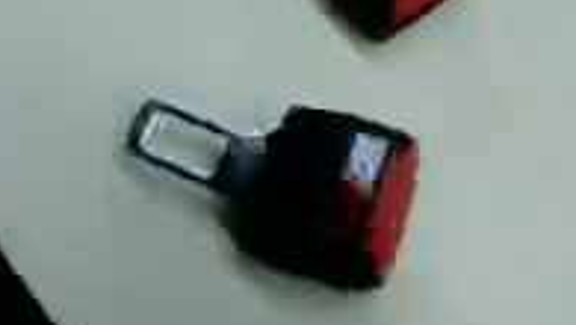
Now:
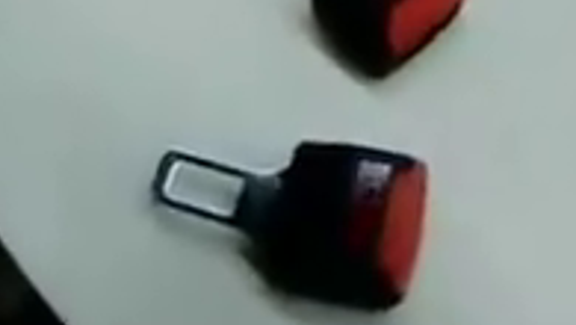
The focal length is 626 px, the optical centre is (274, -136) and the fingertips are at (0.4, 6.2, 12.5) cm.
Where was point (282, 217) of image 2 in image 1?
[264, 183]
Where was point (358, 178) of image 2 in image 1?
[352, 152]
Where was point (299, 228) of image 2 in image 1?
[279, 196]
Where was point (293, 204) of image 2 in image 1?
[276, 171]
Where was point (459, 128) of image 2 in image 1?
[456, 105]
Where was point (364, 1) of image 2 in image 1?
out of view
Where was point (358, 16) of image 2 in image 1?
out of view
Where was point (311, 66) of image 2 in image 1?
[306, 21]
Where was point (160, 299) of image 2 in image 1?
[128, 262]
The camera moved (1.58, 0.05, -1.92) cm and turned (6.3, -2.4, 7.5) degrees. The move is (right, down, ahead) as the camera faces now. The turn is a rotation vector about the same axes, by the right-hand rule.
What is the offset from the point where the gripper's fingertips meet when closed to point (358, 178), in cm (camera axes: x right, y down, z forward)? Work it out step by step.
Same point in image 1: (352, 152)
Lens distortion: large, but it has little effect on this depth
With the camera's turn undone = (352, 152) rotated by (-6.3, 2.4, -7.5) degrees = (428, 227)
Parallax in x = 428 − 358 = 70 px
Pixels from centre = 428 − 274 = 154 px
Depth = (focal length × move right − pixels from centre × move ahead) ÷ parallax = (626 × 1.58 − 154 × (-1.92)) ÷ 70 = (989.08 − (-295.68)) ÷ 70 = 1284.76 ÷ 70 = 18.4 cm
Right of the camera ≈ 2.7 cm
Down from the camera ≈ 10.3 cm
Offset = (right, down, depth) − fingertips = (2.7, 10.3, 18.4) − (0.4, 6.2, 12.5) = (2.3, 4.1, 5.9) cm
If I closed now, would that point be between the fingertips? no
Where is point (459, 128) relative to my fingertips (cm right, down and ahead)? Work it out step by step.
Same point in image 1: (456, 105)
Lens distortion: large, but it has little effect on this depth
With the camera's turn undone = (456, 105) rotated by (-6.3, 2.4, -7.5) degrees = (531, 162)
Parallax in x = 531 − 459 = 72 px
Pixels from centre = 531 − 274 = 257 px
Depth = (focal length × move right − pixels from centre × move ahead) ÷ parallax = (626 × 1.58 − 257 × (-1.92)) ÷ 72 = (989.08 − (-493.44)) ÷ 72 = 1482.52 ÷ 72 = 20.6 cm
Right of the camera ≈ 6.7 cm
Down from the camera ≈ 9.6 cm
Offset = (right, down, depth) − fingertips = (6.7, 9.6, 20.6) − (0.4, 6.2, 12.5) = (6.3, 3.4, 8.1) cm
If I closed now, would that point be between the fingertips? no
